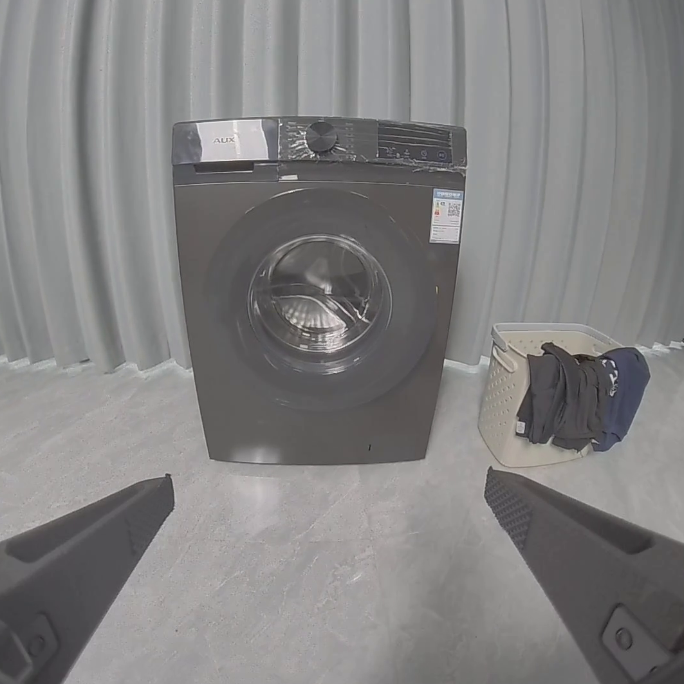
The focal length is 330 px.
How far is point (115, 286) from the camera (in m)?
1.18
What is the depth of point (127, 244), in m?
1.13
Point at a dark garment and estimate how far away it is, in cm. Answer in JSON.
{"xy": [620, 359], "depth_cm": 66.9}
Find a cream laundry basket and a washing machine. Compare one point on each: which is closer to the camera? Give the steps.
Cream laundry basket: pixel (496, 421), depth: about 84.8 cm
Washing machine: pixel (316, 228), depth: about 61.8 cm
Depths: 61.8 < 84.8
Answer: washing machine
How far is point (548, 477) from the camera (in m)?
0.75
